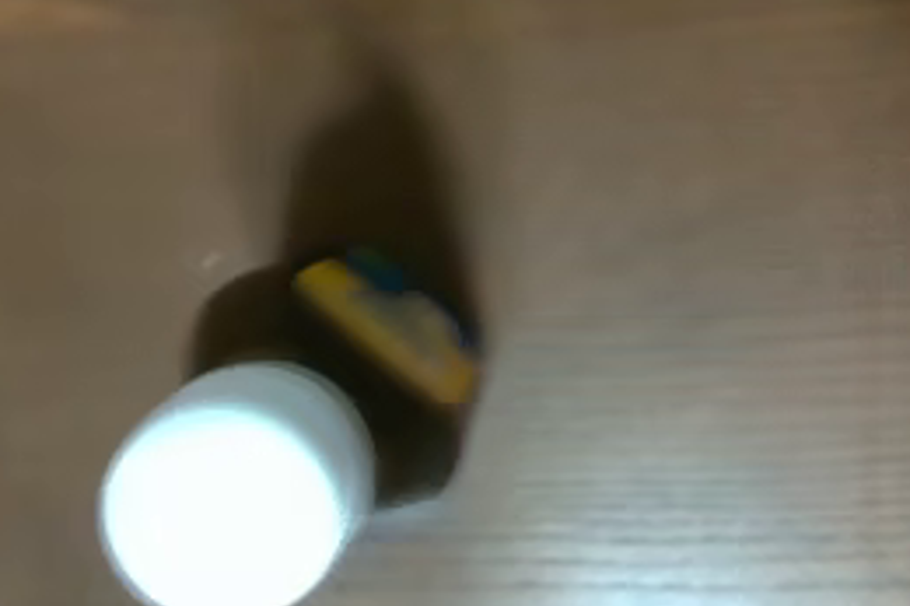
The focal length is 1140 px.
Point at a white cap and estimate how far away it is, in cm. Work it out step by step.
Pixel: (239, 481)
Endpoints: (155, 411), (321, 577)
Apparent size = √((321 - 155)² + (577 - 411)²) = 235 px
Actual size ≈ 2.9 cm
Depth = focal length · actual size / apparent size = 1140 · 2.9 / 235 = 14.1 cm
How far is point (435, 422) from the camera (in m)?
0.190
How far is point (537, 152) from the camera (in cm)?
24.4
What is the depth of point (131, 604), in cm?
26.2
